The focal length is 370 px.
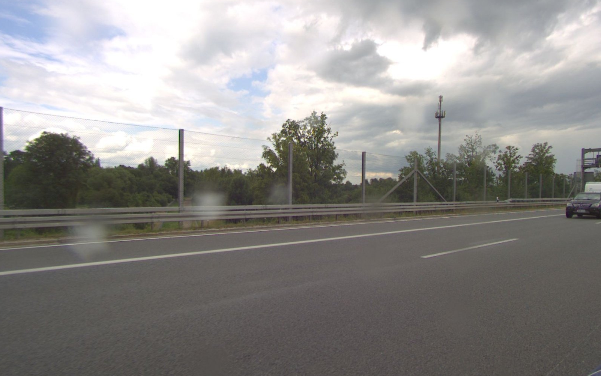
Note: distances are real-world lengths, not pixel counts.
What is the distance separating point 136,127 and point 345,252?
32.4ft

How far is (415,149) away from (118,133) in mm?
65601

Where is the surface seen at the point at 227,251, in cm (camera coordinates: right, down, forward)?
(-184, 155, 939)

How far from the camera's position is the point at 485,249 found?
10004 millimetres

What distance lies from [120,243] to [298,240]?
17.0ft

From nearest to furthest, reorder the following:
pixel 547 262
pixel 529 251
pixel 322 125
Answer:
pixel 547 262 → pixel 529 251 → pixel 322 125

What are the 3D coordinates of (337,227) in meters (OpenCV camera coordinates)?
(1.57, 1.62, 15.77)

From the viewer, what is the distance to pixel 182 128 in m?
15.7

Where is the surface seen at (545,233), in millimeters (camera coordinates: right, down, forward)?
(9135, 1622, 13948)

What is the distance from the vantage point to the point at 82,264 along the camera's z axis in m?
7.61

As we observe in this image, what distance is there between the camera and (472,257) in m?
8.63

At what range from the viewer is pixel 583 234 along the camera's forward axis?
1375 centimetres

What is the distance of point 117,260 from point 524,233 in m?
13.7

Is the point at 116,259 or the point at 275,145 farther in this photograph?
the point at 275,145

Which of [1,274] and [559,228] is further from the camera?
[559,228]

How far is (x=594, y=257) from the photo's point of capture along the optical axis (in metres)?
8.57

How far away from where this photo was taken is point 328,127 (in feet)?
143

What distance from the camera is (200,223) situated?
1508 centimetres

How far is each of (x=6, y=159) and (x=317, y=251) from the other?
10542 mm

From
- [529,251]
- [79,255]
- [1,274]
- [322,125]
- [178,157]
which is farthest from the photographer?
[322,125]

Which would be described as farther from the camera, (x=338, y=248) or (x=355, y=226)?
(x=355, y=226)

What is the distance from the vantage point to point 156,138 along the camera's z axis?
14984 mm

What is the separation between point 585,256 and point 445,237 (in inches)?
165
